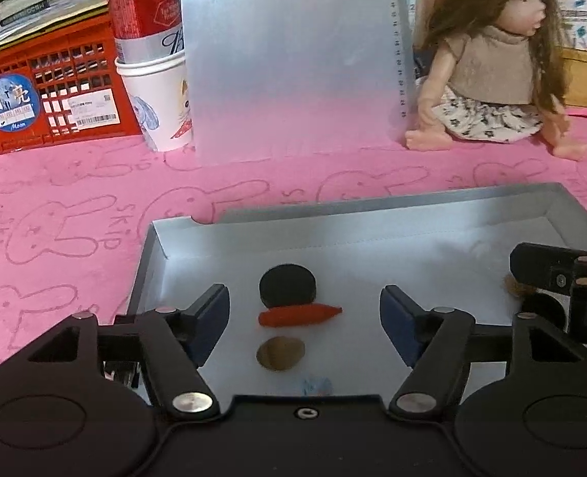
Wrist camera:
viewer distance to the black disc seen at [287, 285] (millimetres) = 227
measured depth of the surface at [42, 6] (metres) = 0.276
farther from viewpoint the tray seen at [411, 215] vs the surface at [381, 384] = tray seen at [411, 215]
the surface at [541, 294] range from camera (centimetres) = 20.3
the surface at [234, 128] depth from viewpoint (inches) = 13.4
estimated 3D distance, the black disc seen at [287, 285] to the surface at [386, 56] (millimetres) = 257
